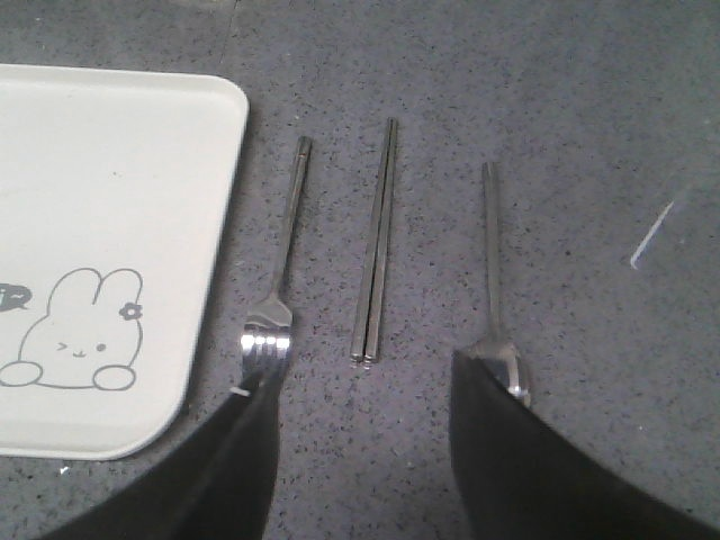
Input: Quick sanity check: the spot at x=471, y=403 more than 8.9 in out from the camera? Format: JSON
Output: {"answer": false}
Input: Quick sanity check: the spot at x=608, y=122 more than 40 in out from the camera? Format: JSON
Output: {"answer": false}
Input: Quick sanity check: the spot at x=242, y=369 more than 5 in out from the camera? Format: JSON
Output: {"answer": true}
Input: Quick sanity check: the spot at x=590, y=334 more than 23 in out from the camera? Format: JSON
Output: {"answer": false}
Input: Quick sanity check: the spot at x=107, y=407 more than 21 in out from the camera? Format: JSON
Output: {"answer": false}
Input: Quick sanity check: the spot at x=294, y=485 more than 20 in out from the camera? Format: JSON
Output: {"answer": false}
